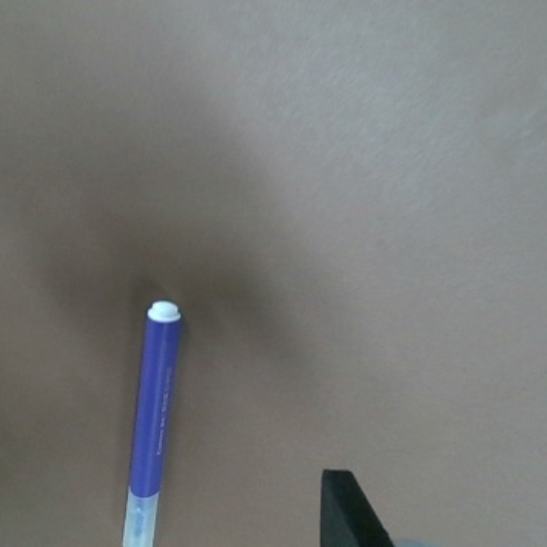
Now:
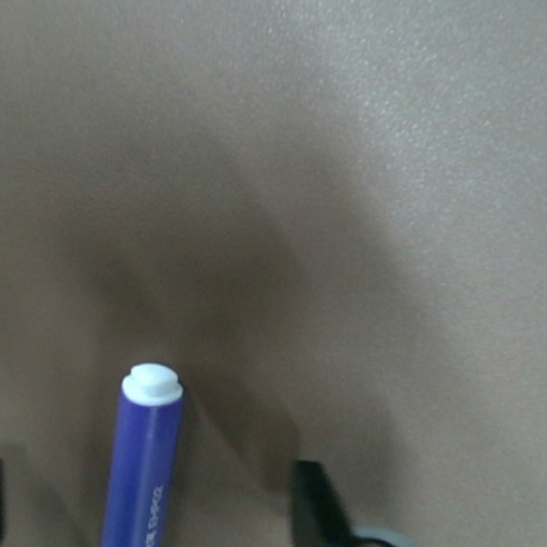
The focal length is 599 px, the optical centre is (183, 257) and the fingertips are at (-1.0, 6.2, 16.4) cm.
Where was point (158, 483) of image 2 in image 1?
[169, 366]
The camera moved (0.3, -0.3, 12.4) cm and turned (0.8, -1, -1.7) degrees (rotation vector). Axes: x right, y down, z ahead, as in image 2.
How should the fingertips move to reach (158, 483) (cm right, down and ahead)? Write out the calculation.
In image 1: (169, 366)
Lens distortion: small
Corrected for the turn = (169, 366) rotated by (-0.8, 1, 1.7) degrees = (176, 374)
Parallax in y = 374 - 483 = -109 px
Pixels from centre = 374 - 257 = 117 px
Depth = (focal length · move down - pixels from centre · move ahead) / parallax = (599 · (-0.3) - 117 · 12.4) / (-109) = (-179.7 - 1450.8) / (-109) = -1630.5 / (-109) = 15.0 cm
Right of the camera = (x - centre x) · depth / focal length = (158 - 183) · 15.0 / 599 = -0.6 cm
Down from the camera = (y - centre y) · depth / focal length = (483 - 257) · 15.0 / 599 = 5.7 cm
From the fingertips = (right, down, depth) - fingertips = (-0.6, 5.7, 15.0) - (-1.0, 6.2, 16.4) = (0.4, -0.5, -1.4) cm
Would the fingertips close on that exact spot? yes
